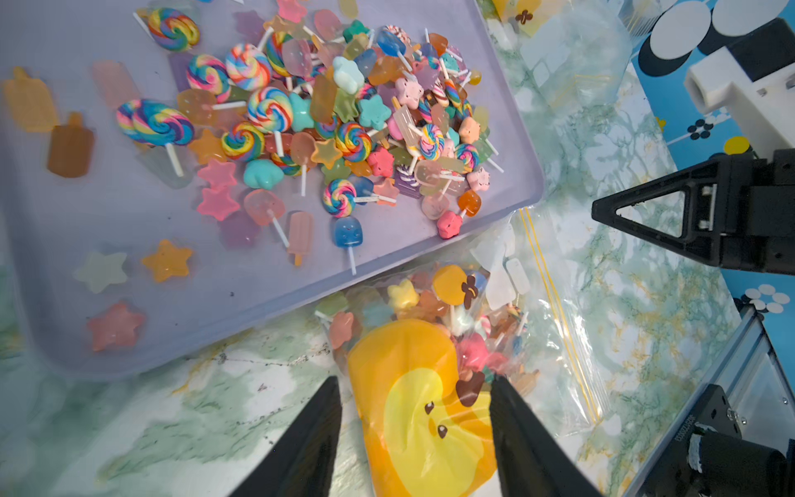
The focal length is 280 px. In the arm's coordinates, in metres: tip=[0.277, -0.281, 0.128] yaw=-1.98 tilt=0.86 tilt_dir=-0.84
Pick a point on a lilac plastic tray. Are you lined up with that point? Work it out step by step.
Lilac plastic tray: pixel (112, 211)
Where the gripper would land if it went straight down: (350, 361)
Offset right in the picture: about -0.135 m
Offset up in the picture: about 0.078 m
Picture right, in the arm's axes = (cos(yaw), sin(yaw)) = (cos(-1.98), sin(-1.98)) = (-0.398, -0.917)
Picture up, in the arm's axes = (-sin(yaw), cos(yaw)) = (0.917, -0.398)
Move = offset right * picture right + offset up * picture up = -0.135 * (-0.398, -0.917) + 0.078 * (0.917, -0.398) = (0.125, 0.093) m
New position = tip + move = (0.277, -0.281) + (0.125, 0.093) = (0.402, -0.188) m
Distance to move = sqrt(0.125^2 + 0.093^2) = 0.156 m
Lined up (within 0.02 m)? 0.156 >= 0.02, so no
